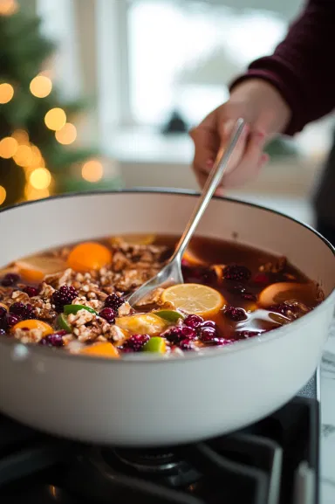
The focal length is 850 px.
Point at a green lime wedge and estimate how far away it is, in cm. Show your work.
Position in the image: (77, 308)
Opposite edges: (64, 308), (96, 312)
Size in pixels = sqrt((96 - 64)^2 + (312 - 308)^2) = 32 px
True size ≈ 2.6 cm
Depth = focal length * true size / size in pixels = 850 * 2.6 / 32 = 69.1 cm
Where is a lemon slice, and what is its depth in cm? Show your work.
Position in the image: (194, 299)
Opposite edges: (162, 293), (223, 304)
Size in pixels = sqrt((223 - 162)^2 + (304 - 293)^2) = 62 px
True size ≈ 5.3 cm
Depth = focal length * true size / size in pixels = 850 * 5.3 / 62 = 72.7 cm
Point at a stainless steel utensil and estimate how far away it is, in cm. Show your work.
Position in the image: (192, 224)
Opposite edges: (133, 306), (244, 122)
Size in pixels = sqrt((244 - 133)^2 + (306 - 122)^2) = 215 px
True size ≈ 19.9 cm
Depth = focal length * true size / size in pixels = 850 * 19.9 / 215 = 78.7 cm
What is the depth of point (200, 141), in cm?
85.4
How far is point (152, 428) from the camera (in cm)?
52.8
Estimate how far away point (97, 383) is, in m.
0.510
